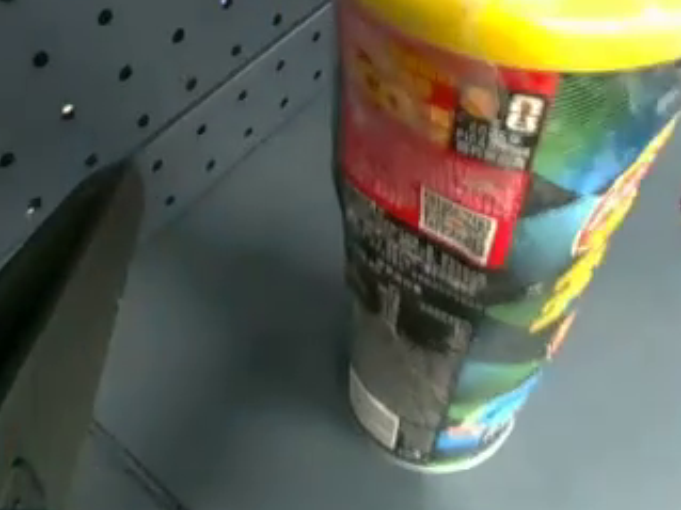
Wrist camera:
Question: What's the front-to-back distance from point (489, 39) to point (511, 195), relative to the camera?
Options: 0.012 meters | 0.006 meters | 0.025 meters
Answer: 0.025 meters

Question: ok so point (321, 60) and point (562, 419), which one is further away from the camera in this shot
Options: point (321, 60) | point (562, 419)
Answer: point (321, 60)

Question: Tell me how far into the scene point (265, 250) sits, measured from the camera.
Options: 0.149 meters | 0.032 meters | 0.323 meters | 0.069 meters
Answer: 0.323 meters

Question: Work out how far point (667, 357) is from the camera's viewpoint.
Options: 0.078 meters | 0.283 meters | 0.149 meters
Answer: 0.283 meters

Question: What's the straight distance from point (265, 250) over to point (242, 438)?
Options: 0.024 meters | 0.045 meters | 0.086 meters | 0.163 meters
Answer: 0.086 meters

